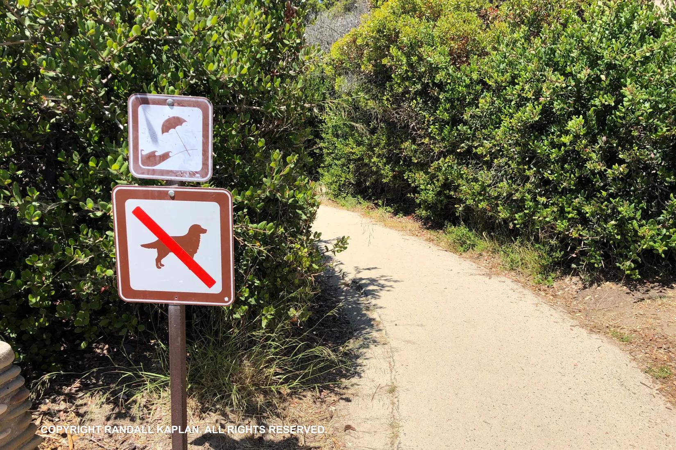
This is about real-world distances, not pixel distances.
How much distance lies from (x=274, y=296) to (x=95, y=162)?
166 cm

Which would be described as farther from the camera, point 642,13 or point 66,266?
point 642,13

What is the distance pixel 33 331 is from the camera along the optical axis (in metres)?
3.34

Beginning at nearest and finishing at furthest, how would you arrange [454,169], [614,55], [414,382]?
[414,382] < [614,55] < [454,169]

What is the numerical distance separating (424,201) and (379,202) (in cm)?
215

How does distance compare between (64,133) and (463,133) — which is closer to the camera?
(64,133)

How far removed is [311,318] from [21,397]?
2.86 metres

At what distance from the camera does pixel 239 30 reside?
10.8 ft

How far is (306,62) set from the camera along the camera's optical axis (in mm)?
3947

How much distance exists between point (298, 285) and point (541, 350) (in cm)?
255

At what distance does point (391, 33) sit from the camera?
9.18m

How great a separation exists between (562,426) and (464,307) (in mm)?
2279

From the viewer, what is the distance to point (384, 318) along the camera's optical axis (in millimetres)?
5383

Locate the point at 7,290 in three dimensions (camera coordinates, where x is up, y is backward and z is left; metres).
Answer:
(-0.43, -3.12, 2.16)

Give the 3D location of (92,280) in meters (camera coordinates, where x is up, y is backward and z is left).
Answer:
(-0.37, -3.18, 1.64)

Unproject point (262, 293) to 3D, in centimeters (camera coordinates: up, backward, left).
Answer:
(-53, -366, 58)

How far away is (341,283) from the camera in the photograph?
6.31 metres

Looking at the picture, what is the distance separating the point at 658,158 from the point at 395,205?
6.32 metres

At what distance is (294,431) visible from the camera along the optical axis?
3.40 metres

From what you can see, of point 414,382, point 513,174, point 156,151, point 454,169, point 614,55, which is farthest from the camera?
point 454,169

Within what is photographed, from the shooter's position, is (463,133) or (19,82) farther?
(463,133)

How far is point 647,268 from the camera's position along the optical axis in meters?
5.57

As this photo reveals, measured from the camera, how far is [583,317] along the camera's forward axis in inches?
211
